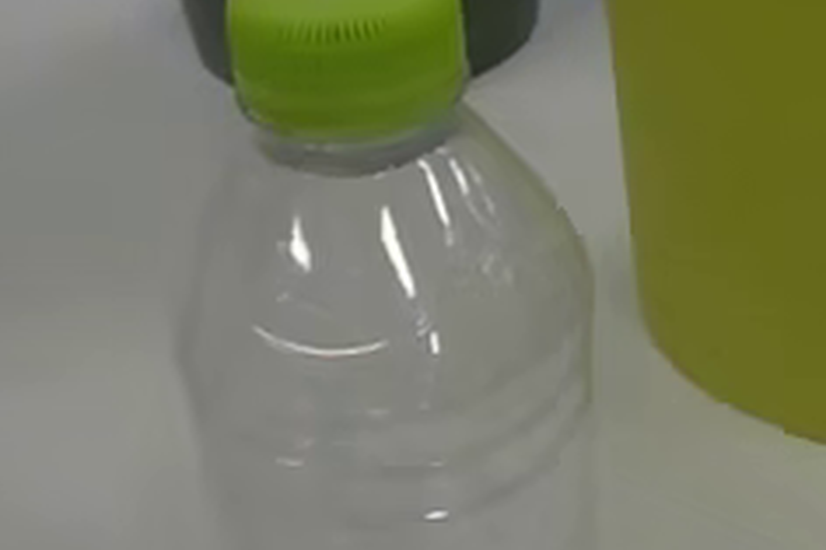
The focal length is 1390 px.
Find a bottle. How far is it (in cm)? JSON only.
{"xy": [383, 355], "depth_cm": 19.1}
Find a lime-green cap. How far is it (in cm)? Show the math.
Location: (372, 33)
Edges: (229, 40), (463, 40)
Span in the image = 463 − 229 = 234 px
Physical span ≈ 3.0 cm
Distance = focal length × physical span / span in the image = 1390 × 3.0 / 234 = 17.8 cm
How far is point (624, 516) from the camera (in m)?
0.392
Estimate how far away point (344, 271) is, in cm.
18.9
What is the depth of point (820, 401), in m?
0.396
